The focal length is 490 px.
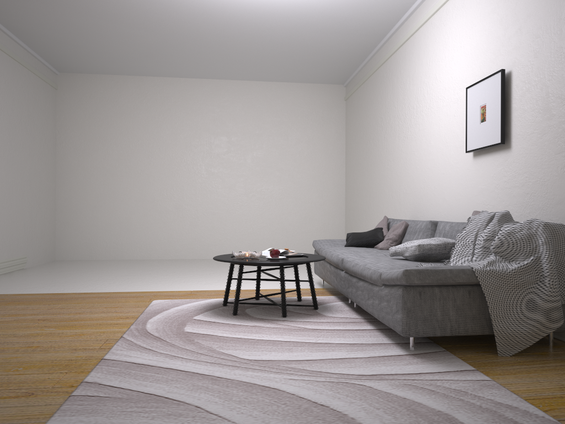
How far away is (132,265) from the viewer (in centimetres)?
755

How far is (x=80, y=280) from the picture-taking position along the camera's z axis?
231 inches

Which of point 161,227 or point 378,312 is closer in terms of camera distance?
point 378,312

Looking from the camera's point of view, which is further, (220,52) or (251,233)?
(251,233)

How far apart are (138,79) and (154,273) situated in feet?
12.4

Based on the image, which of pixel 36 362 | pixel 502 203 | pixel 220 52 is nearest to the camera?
pixel 36 362

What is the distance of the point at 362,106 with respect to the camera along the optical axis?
26.1 ft

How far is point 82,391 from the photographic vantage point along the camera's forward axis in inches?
85.6

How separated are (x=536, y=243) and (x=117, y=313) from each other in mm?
3097

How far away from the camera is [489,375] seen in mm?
2442

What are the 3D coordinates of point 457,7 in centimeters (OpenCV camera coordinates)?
(147, -194, 462)

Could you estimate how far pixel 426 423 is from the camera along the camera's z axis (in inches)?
73.0

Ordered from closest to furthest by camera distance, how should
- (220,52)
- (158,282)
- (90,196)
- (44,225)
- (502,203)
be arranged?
(502,203) → (158,282) → (220,52) → (44,225) → (90,196)

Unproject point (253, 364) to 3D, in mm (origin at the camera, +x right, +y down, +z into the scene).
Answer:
(-256, 799, 2580)

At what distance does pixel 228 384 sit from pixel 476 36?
11.8 ft

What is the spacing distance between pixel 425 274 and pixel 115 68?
7134mm

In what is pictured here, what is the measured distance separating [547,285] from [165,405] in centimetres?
213

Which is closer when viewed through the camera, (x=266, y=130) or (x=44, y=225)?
(x=44, y=225)

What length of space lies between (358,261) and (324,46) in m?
4.21

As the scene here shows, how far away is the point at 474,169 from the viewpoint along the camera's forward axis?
4284 millimetres

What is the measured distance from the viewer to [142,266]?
747 centimetres

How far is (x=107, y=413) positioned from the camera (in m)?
1.94

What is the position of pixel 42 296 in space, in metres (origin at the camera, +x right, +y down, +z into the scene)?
(-2.50, 0.81, 4.71)
